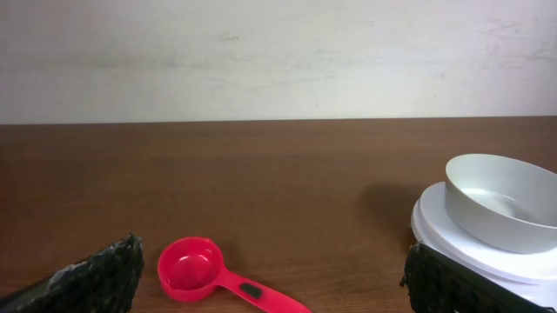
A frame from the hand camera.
Prompt: Work out how far the surface at <141, 183> is from the camera's viewpoint.
Response: approx. 42 centimetres

Prompt: How far is the surface at <421, 32> to the surface at <147, 229>?
Response: approx. 60 centimetres

Prompt: Is it the surface at <147, 229> or the surface at <474, 130> that's farther from the camera?
Response: the surface at <474, 130>

Prompt: Is it the surface at <452, 93> or the surface at <407, 242> that's closer to the camera?
Response: the surface at <407, 242>

Prompt: At what distance from the camera does the surface at <421, 32> appear?
Response: approx. 56 centimetres

Prompt: What is the true 3D distance from the surface at <141, 183> to the surface at <407, 242>?
Response: approx. 37 centimetres

